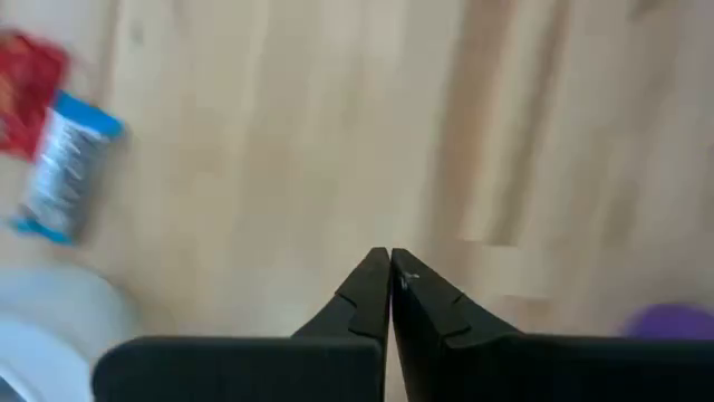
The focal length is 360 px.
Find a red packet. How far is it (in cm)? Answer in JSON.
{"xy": [34, 60], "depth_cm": 21.3}
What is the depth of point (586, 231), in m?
0.307
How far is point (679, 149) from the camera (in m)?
0.313
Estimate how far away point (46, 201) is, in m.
0.218
